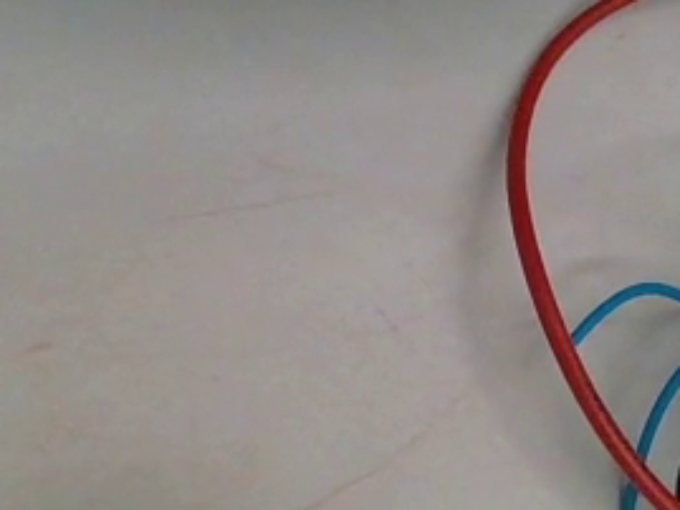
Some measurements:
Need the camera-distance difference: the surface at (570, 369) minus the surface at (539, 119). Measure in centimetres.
-2.6 centimetres
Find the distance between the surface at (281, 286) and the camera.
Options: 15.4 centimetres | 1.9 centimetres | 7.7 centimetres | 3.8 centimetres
15.4 centimetres
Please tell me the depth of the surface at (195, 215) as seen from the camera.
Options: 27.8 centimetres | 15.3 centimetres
15.3 centimetres
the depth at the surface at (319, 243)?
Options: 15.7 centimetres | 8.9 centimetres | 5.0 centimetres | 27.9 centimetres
15.7 centimetres
